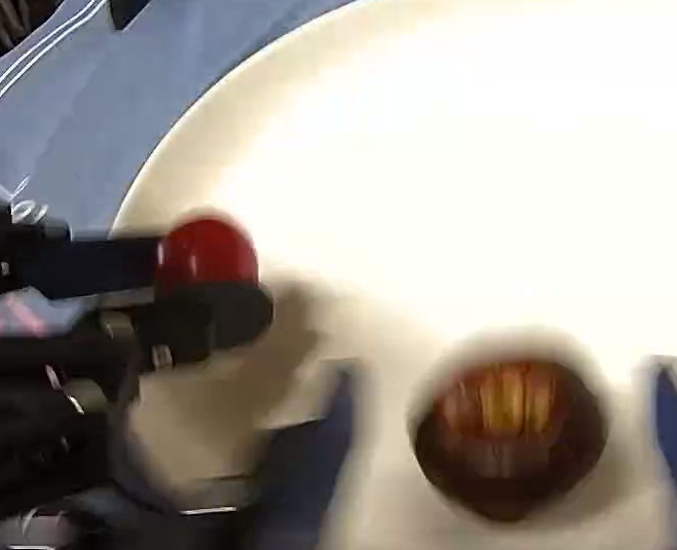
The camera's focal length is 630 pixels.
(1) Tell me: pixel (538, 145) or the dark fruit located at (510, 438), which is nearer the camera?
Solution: The dark fruit located at (510, 438) is nearer.
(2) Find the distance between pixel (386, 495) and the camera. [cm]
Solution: Maybe 16.5 centimetres.
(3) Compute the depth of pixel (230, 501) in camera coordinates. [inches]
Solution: The camera is 3.2 inches from pixel (230, 501).
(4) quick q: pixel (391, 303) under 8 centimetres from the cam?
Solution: nope
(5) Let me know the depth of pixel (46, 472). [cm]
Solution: That's 9.3 centimetres.
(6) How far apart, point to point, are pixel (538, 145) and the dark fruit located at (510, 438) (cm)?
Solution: Somewhere around 13.4 centimetres.
